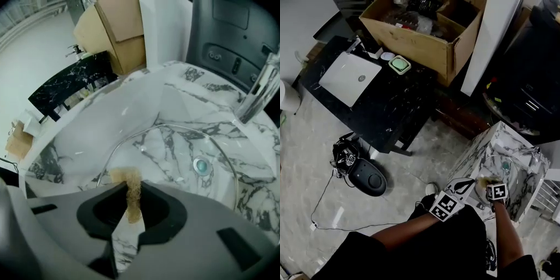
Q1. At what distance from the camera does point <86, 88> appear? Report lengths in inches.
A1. Approx. 15.8 inches

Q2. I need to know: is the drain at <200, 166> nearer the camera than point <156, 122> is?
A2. Yes

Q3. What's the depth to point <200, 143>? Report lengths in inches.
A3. Approx. 8.3 inches

